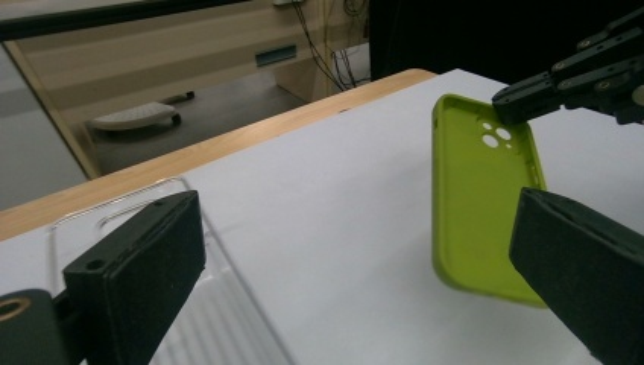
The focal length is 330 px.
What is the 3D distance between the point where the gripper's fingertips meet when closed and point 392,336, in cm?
16.9

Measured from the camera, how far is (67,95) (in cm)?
116.5

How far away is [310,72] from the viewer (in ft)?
5.99

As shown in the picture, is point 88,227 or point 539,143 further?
point 539,143

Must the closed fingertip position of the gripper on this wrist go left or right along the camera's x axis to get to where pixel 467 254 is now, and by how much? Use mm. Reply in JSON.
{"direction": "right", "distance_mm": 72}

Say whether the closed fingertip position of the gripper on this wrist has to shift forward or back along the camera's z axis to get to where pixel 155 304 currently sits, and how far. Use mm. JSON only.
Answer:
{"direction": "back", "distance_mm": 45}

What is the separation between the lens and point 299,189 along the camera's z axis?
37.8 cm

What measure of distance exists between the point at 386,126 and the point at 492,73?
993 mm

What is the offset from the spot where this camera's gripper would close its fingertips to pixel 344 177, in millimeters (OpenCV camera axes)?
(15, -13, 278)

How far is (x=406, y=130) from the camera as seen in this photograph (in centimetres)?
47.0

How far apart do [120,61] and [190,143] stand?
0.55m

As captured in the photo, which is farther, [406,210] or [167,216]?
[406,210]

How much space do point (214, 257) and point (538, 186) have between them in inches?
10.62

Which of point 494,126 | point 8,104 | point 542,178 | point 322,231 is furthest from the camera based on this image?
point 8,104

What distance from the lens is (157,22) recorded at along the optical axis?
3.965ft

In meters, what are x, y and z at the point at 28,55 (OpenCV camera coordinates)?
(-0.947, -0.406, 1.050)

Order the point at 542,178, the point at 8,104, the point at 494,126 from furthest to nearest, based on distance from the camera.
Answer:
the point at 8,104 > the point at 494,126 > the point at 542,178

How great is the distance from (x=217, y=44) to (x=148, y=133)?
0.73m

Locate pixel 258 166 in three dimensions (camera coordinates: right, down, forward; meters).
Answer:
(-0.081, -0.020, 0.417)

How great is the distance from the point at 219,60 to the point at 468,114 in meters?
1.37

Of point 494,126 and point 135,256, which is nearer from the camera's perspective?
point 135,256

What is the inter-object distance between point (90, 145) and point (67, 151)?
1.341 feet

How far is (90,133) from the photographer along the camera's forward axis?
5.974 feet

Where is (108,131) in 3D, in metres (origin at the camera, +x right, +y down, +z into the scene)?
(-1.199, -0.282, 1.827)

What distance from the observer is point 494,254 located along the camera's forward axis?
189mm

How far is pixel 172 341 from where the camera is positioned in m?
0.24

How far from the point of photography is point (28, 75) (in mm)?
1064
